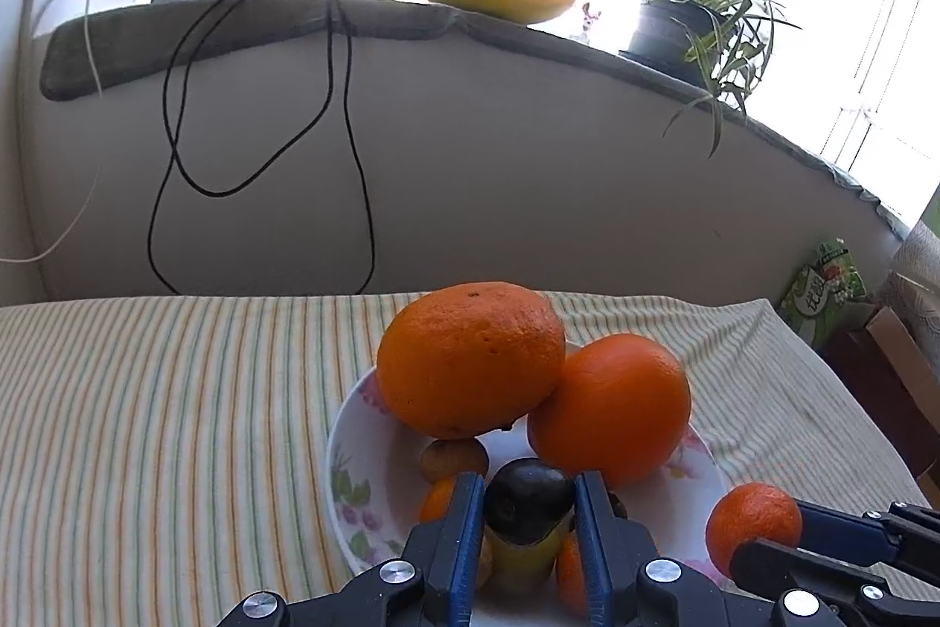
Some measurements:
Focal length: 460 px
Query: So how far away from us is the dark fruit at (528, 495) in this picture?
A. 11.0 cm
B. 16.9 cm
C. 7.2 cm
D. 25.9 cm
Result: A
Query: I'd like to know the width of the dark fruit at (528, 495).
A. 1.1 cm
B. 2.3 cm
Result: B
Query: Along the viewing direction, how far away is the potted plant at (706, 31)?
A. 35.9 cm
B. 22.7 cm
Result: A
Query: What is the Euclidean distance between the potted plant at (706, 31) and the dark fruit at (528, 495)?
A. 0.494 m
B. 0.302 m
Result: A
